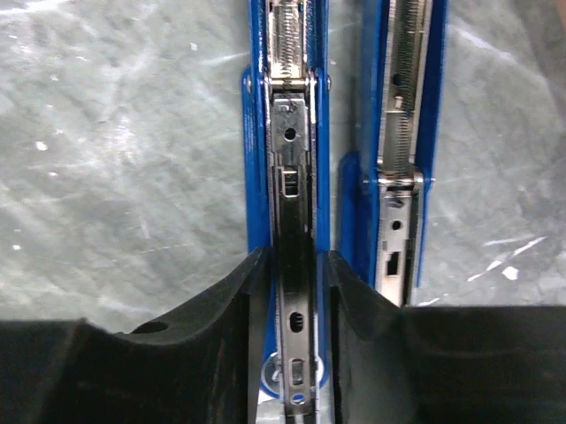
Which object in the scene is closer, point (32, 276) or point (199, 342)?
point (199, 342)

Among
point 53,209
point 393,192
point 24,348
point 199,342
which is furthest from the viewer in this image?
point 53,209

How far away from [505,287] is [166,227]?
0.160 meters

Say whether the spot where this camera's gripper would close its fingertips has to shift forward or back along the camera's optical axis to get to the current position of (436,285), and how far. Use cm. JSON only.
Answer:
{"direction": "forward", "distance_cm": 2.8}

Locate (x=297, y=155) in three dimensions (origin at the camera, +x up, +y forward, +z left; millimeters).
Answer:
(19, 125, -5)

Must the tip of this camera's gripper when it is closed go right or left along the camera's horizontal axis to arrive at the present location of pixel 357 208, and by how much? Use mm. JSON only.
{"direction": "right", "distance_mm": 23}

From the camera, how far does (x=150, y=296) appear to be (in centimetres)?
17.2

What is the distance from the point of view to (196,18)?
135 mm

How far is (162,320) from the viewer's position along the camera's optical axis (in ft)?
0.274

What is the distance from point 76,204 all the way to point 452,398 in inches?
6.26

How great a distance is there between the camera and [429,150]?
13.7cm

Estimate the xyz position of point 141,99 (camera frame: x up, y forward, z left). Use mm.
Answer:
(41, 144, 51)

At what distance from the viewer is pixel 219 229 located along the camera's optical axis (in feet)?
0.534

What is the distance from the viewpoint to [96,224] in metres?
0.160

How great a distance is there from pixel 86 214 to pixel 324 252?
0.315ft

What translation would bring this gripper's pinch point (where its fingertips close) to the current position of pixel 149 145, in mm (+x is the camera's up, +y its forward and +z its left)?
(43, 1, 56)

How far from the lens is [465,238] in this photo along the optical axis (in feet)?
0.555

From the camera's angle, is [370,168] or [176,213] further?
[176,213]

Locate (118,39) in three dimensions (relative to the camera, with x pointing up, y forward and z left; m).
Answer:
(0.060, 0.137, 0.057)

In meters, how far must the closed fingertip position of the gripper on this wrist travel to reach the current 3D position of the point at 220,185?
0.042

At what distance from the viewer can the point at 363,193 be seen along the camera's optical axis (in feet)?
0.460

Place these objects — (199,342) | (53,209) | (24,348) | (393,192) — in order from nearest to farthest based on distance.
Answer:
(24,348)
(199,342)
(393,192)
(53,209)

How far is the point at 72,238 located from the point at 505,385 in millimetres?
167

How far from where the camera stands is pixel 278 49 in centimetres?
11.8

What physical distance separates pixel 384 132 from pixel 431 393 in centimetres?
11.0

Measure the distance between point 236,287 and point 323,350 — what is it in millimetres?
69

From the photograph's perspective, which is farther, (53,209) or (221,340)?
(53,209)
